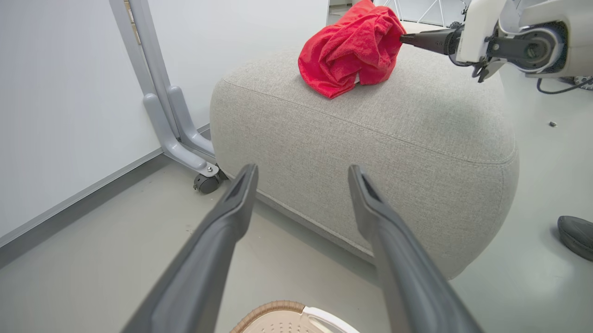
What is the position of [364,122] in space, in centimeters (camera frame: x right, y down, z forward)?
(10.2, -8.2, 34.3)

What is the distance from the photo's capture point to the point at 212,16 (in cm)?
68.5

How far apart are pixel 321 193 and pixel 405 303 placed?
34.7 cm

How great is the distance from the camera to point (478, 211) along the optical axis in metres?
0.300

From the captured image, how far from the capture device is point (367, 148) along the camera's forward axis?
338mm

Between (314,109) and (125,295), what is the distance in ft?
1.795

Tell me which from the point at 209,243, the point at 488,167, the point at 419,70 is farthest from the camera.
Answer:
the point at 419,70

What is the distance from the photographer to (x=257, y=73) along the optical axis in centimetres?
44.7

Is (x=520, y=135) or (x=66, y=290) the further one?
(x=520, y=135)

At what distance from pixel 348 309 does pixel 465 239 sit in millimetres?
278

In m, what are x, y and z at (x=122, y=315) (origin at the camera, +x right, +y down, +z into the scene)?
(-0.351, 0.281, 0.435)

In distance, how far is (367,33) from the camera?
298 millimetres

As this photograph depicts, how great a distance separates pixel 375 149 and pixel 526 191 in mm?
805

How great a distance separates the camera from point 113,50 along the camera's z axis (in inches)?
20.14

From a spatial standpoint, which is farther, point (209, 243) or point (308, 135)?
point (308, 135)

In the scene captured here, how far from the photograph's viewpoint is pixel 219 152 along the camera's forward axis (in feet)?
1.785

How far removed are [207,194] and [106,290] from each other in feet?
1.067

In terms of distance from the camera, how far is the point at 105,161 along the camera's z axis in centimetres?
58.7

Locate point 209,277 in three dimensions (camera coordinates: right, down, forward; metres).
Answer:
(-0.025, 0.029, 0.064)

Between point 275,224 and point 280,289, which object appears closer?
point 280,289

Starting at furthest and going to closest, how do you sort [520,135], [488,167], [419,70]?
[520,135] > [419,70] > [488,167]

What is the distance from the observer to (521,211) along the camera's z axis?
0.683m

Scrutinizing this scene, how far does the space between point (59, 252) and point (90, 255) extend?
8.3cm
